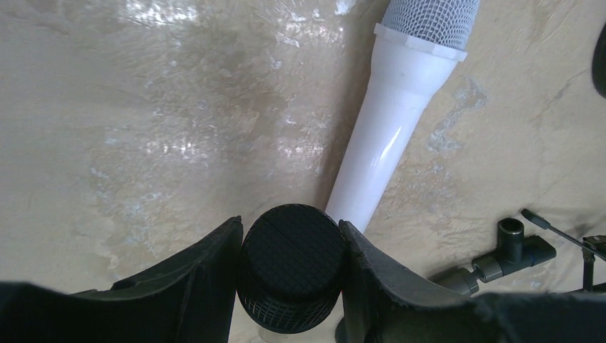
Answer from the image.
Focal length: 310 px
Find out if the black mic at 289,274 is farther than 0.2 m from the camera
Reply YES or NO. NO.
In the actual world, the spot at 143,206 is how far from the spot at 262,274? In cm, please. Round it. Just about 15 cm.
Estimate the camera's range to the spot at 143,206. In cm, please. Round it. 21 cm, roughly.
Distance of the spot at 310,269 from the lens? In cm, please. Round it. It's about 10 cm away.
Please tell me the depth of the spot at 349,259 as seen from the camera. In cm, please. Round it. Roughly 10 cm.
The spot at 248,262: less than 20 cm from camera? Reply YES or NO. YES.
